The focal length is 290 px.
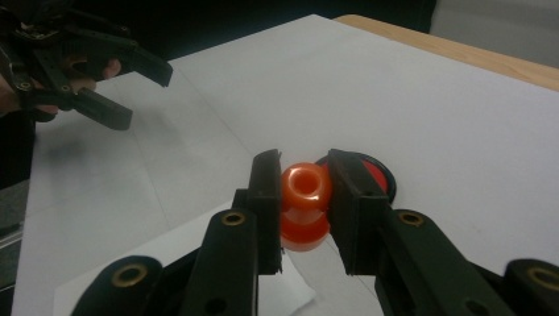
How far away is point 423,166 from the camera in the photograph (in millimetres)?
240

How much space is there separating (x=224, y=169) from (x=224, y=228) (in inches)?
8.05

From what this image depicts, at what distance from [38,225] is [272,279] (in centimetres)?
20.8

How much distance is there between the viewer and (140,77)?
43.9 cm

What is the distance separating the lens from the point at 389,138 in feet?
0.890

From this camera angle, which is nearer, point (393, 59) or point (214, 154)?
point (214, 154)

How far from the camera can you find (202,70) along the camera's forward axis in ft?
1.421

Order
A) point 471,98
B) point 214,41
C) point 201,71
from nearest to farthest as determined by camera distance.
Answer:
point 471,98, point 201,71, point 214,41

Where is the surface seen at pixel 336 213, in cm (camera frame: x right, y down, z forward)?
(1.8, 1.7, 8.8)

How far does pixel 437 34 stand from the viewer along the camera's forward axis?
5.174ft

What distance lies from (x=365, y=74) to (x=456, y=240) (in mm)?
243

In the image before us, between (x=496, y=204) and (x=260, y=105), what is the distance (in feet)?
0.802

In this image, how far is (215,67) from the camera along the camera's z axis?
43.3cm

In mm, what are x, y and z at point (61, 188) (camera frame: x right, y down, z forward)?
(-208, 30, 272)

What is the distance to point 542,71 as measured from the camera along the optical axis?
360mm

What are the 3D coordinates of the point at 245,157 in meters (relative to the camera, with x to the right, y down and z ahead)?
(-0.032, 0.000, 0.276)

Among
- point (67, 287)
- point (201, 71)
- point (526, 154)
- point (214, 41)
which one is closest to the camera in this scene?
point (67, 287)

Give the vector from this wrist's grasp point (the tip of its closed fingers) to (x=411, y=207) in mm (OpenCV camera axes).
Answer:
(90, 30, 99)

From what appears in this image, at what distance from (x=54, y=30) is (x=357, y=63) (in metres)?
0.333

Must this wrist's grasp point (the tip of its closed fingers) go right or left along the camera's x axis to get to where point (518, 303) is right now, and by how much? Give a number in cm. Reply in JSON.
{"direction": "right", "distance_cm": 3.6}

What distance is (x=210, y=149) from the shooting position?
0.958 ft

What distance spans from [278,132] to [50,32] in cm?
21.0

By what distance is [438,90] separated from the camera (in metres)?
0.323

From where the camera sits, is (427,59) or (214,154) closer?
(214,154)

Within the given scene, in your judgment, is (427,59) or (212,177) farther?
(427,59)

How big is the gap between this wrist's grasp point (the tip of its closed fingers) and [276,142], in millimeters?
176

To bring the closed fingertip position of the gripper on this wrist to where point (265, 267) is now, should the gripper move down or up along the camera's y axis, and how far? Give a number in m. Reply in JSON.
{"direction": "down", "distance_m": 0.023}
